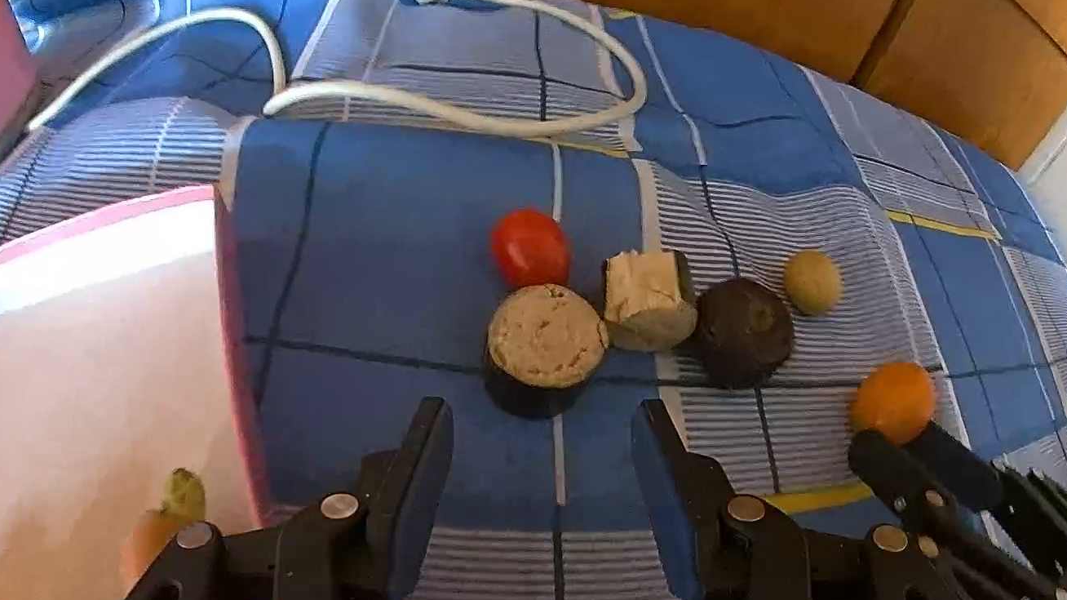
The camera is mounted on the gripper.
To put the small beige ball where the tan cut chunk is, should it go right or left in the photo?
Left

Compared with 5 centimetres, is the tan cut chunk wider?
No

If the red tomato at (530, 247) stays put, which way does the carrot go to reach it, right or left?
Right

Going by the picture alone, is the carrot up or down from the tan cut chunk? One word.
Down

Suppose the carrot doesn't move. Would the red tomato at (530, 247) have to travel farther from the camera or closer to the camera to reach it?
Closer

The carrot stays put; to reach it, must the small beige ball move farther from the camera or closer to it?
Closer

